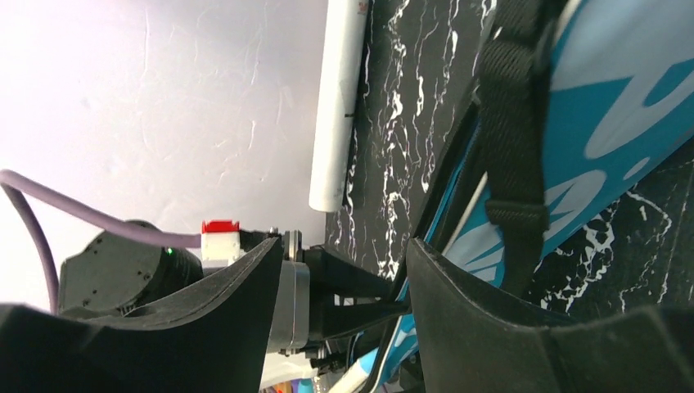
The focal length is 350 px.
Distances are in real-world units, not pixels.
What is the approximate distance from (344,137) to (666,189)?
1.514ft

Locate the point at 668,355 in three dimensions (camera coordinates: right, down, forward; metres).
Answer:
(0.030, 0.014, 0.032)

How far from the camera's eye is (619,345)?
0.038m

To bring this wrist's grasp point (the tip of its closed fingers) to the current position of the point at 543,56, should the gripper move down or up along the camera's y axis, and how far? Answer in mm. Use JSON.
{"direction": "up", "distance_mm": 62}

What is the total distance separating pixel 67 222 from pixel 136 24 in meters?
0.359

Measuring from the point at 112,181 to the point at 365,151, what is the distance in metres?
0.453

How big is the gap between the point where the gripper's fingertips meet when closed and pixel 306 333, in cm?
9.0

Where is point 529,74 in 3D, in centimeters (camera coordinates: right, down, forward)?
(5.4, -3.8, 10.5)

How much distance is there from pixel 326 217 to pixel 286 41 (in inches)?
14.87

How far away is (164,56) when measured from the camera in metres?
0.626

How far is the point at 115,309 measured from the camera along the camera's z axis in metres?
0.190

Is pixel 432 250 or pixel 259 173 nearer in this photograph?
pixel 432 250

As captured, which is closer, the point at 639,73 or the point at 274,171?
the point at 639,73

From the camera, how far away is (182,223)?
69.7 centimetres

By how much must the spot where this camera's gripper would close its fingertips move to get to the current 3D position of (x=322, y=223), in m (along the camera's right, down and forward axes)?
(-0.060, 0.037, 0.705)

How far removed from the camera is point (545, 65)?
105mm

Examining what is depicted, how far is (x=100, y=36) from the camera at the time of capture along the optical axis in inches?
22.64

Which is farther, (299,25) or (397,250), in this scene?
(299,25)

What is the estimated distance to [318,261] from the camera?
23.4 centimetres

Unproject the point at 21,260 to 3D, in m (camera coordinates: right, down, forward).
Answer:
(-0.534, 0.099, 0.574)

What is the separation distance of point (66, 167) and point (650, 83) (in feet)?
2.438

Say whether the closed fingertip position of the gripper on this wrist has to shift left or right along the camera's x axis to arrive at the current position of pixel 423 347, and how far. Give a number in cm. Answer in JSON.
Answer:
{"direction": "right", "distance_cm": 2.7}

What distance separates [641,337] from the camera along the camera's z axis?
3.5 cm

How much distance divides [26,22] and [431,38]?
602 mm

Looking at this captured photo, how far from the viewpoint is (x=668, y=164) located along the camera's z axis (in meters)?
0.258

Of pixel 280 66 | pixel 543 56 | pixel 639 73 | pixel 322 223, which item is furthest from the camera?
pixel 322 223

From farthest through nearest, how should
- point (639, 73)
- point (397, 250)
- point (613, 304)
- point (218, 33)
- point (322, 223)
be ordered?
1. point (322, 223)
2. point (218, 33)
3. point (397, 250)
4. point (613, 304)
5. point (639, 73)
